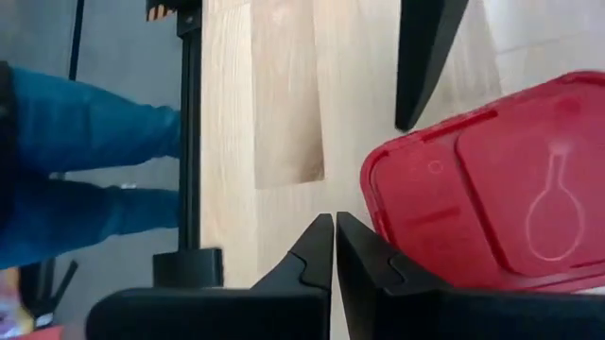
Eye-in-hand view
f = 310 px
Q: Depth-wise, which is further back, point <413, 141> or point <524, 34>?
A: point <524, 34>
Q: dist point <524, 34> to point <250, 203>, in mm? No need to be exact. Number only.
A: 173
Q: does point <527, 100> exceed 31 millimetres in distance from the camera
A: yes
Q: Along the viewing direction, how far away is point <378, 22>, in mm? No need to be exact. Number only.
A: 178
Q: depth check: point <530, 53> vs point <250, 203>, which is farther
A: point <250, 203>
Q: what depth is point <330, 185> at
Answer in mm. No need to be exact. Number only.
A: 175
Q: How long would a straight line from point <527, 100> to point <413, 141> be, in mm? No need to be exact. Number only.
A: 27
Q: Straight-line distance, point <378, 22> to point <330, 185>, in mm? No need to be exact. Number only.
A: 100
